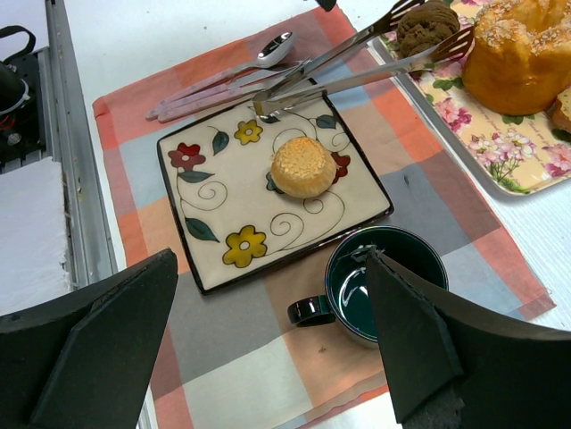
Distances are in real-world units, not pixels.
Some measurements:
A straight line from pixel x=268, y=141 to pixel x=415, y=170 would be 17.0 cm long.
Measured point to point, pixel x=156, y=299 and pixel x=269, y=290 are 22.8 cm apart.
Taking depth into account, pixel x=227, y=46 and pixel x=206, y=392 are 44.3 cm apart.
Pixel x=156, y=299 sits 12.4 cm from the camera.
When pixel x=227, y=46 and pixel x=269, y=290 are compared by camera distance, the farther is pixel x=227, y=46.
The camera depth at pixel x=206, y=392 is 31.5 cm.
Comparing how far pixel x=303, y=153 and pixel x=268, y=141 are from the camera, the nearer is pixel x=303, y=153.
Measured from the camera, pixel x=415, y=170 is 37.9 cm away.
